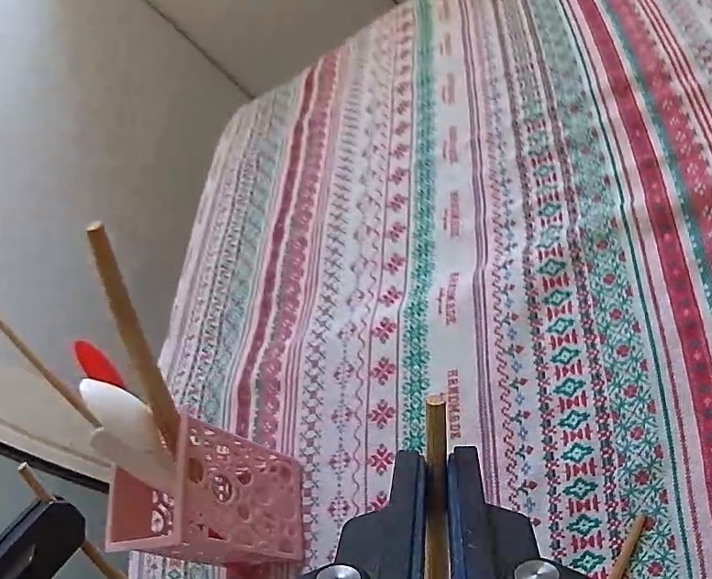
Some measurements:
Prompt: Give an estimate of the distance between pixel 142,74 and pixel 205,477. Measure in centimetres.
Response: around 91.2 cm

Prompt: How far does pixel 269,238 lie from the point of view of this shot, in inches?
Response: around 20.4 in

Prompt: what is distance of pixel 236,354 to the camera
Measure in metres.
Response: around 0.459 m

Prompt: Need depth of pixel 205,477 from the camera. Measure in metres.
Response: around 0.289 m

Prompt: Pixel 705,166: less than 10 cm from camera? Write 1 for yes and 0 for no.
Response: 0

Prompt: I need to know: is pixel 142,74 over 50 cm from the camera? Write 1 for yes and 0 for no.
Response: 1

